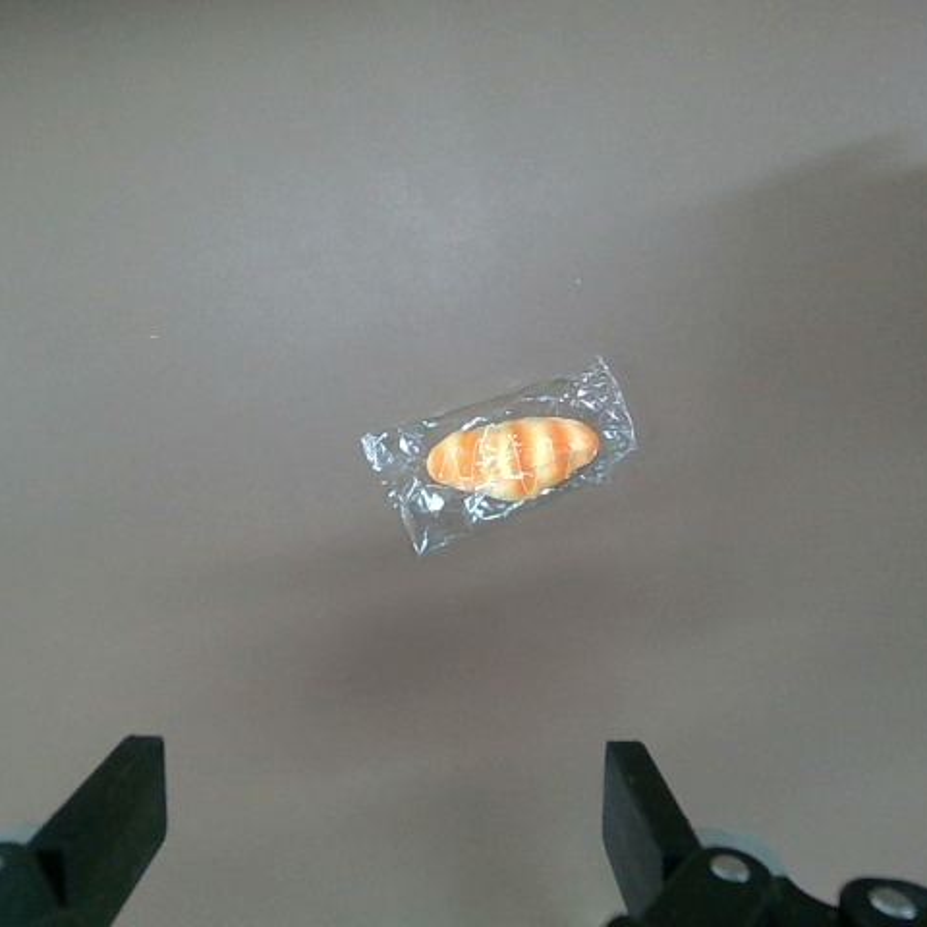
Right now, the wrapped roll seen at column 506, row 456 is 44 centimetres from the gripper tips.
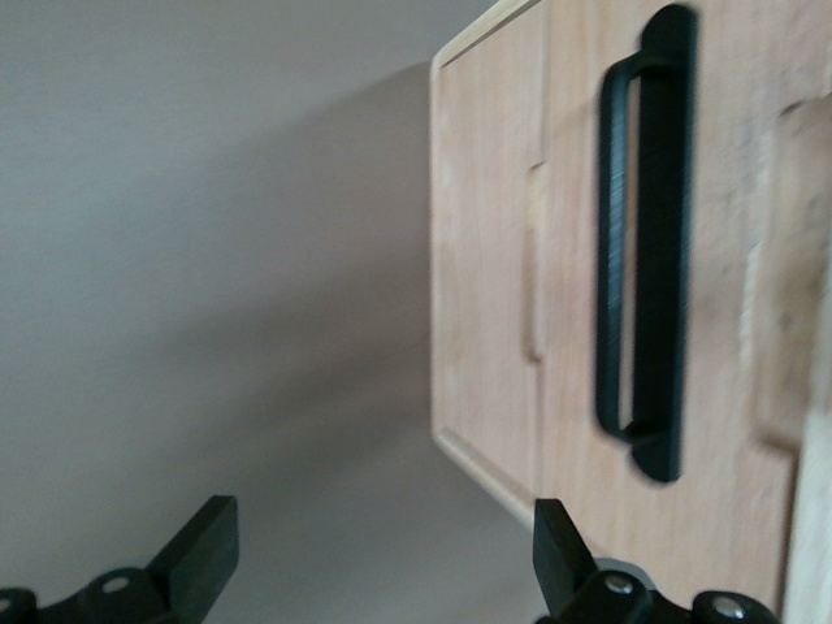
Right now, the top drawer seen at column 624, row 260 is 14 centimetres from the gripper tips.
